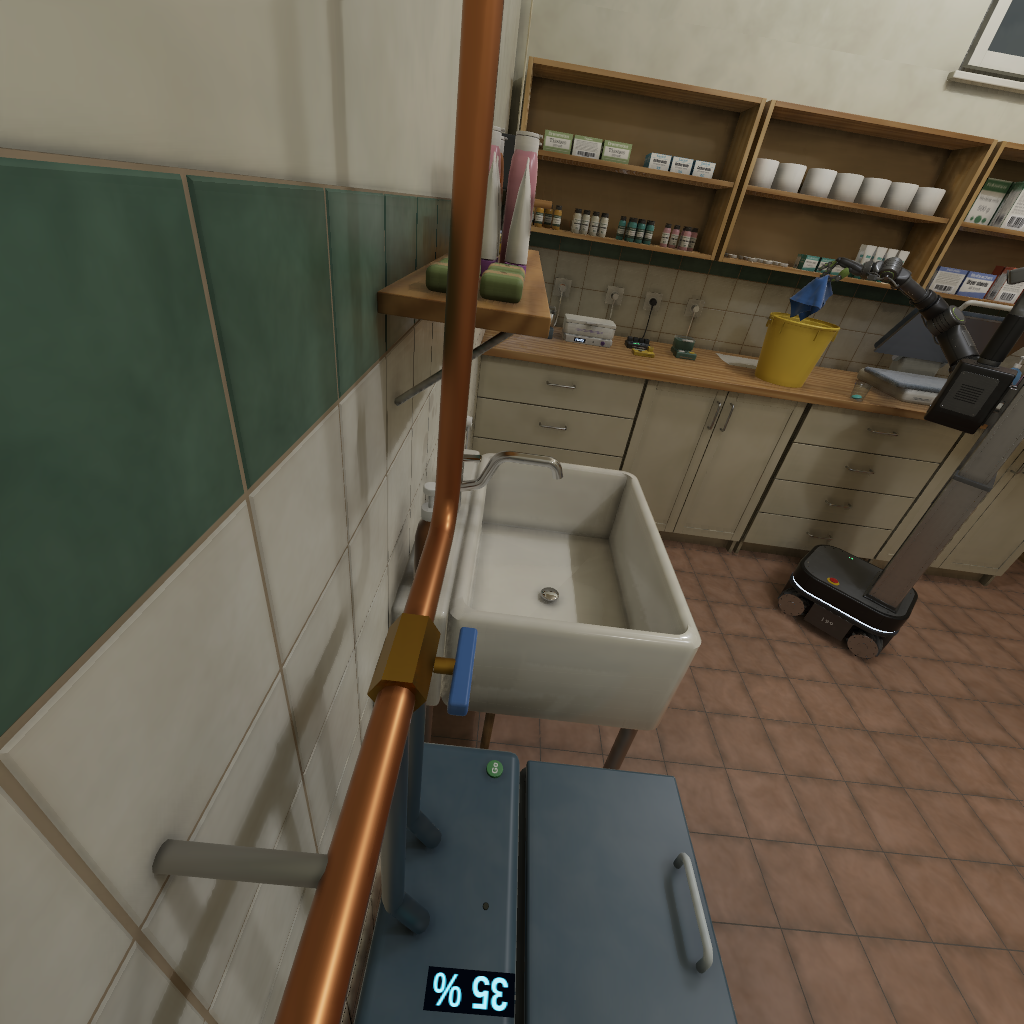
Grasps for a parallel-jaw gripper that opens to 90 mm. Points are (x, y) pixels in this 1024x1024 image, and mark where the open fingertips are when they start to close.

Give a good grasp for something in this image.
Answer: [[667, 908], [713, 919]]

